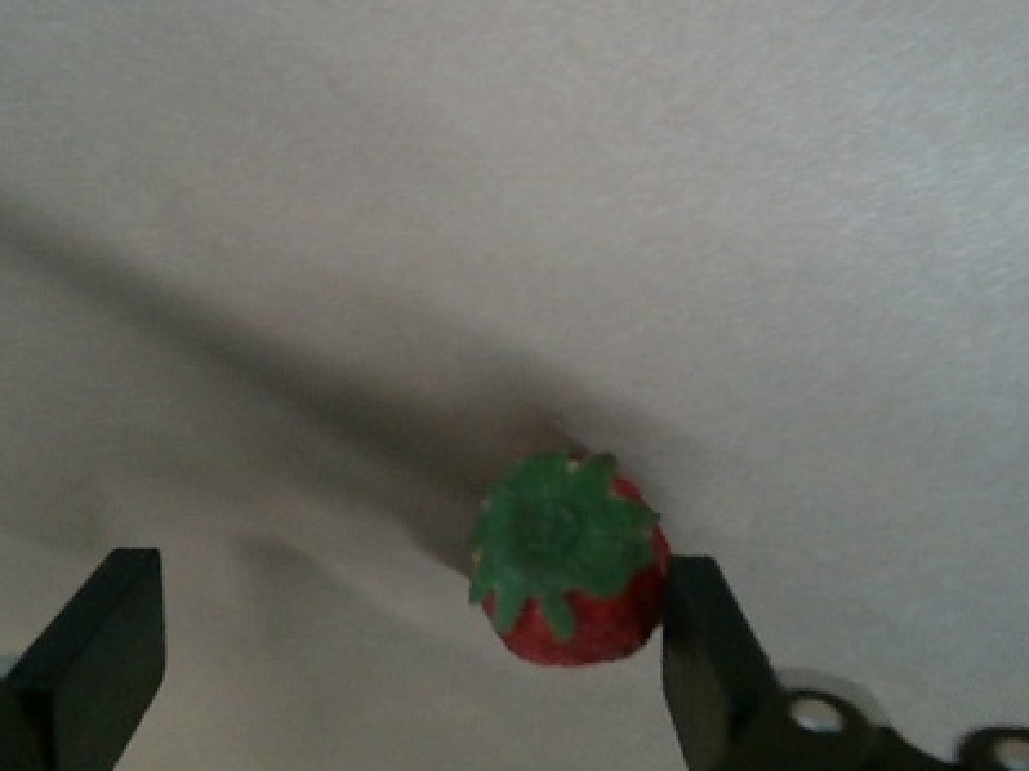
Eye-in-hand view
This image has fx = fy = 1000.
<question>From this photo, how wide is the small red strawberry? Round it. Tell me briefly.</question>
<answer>The small red strawberry has a width of 3 cm.</answer>
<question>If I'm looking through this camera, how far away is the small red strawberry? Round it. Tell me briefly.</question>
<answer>In this image, the depth of the small red strawberry is roughly 14 cm.</answer>
